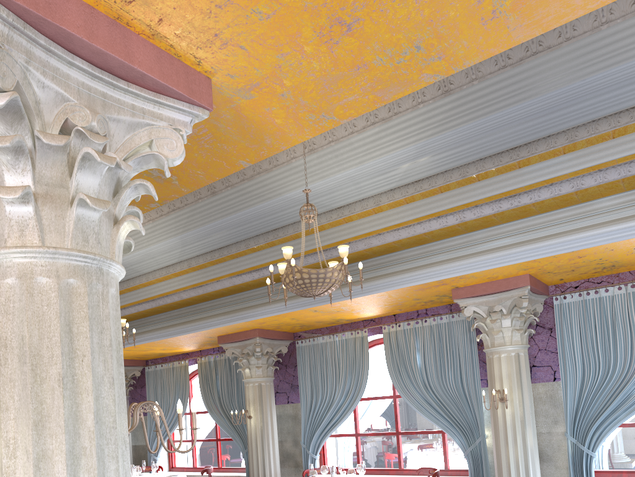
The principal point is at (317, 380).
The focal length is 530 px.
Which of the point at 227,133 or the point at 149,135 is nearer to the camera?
the point at 149,135

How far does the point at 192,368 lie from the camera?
12.7 meters

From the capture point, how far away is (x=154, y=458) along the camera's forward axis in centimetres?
1294

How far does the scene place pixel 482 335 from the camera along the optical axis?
7433 millimetres

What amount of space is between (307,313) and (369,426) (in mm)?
2721

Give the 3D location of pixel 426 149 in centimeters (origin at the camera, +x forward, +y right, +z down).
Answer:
(582, 120, -254)

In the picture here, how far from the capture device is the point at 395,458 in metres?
9.78

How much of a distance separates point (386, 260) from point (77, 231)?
5.88 m

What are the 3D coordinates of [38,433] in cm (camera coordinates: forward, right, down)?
(199, -105, 20)

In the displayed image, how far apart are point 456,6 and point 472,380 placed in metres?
6.55

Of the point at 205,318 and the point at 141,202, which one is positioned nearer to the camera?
the point at 141,202

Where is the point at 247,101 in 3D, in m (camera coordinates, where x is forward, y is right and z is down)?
(2.65, -0.35, -1.40)

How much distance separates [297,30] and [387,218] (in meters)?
4.54

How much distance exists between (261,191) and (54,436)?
5.60 meters

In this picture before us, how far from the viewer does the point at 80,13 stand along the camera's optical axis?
76.3 inches

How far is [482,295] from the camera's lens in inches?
289

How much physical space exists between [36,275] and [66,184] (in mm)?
391

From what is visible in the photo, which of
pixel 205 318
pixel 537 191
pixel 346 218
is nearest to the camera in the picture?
pixel 537 191

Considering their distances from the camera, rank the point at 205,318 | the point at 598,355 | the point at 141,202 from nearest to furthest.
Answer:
the point at 141,202 → the point at 598,355 → the point at 205,318

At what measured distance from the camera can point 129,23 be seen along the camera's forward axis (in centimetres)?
208

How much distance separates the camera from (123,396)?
230 cm

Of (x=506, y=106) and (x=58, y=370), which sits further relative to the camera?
(x=506, y=106)

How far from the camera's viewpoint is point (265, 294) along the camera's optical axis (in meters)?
8.79
